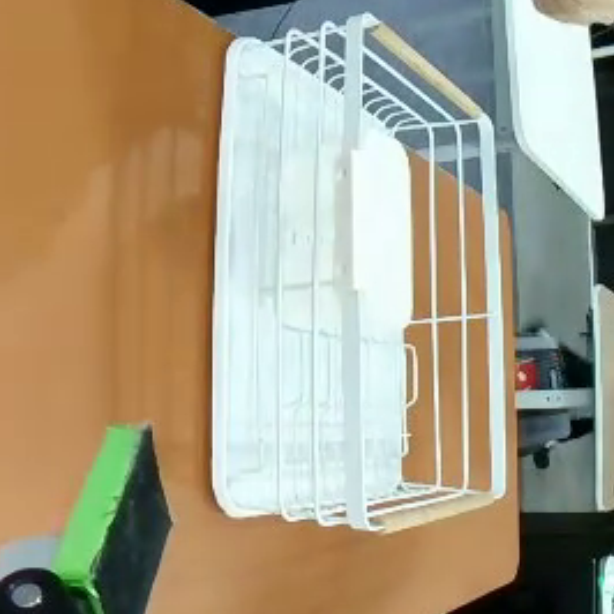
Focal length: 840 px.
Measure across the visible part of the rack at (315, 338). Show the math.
Physical span ≈ 39.6 cm
Opposite edges: (360, 17), (360, 527)
Span in the image = 527 - 17 = 510 px
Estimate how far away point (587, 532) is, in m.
2.116
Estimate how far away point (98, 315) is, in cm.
56.2
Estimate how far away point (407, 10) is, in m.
2.952
